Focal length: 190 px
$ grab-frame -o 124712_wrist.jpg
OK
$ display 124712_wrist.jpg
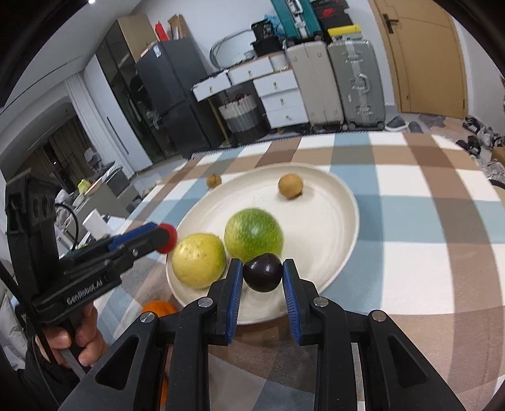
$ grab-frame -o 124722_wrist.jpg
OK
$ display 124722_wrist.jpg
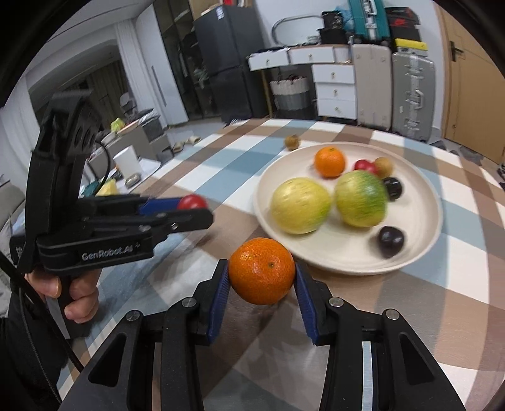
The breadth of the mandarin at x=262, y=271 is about 3.9 cm.
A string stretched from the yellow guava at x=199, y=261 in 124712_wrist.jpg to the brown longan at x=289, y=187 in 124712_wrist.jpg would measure 12.2 cm.
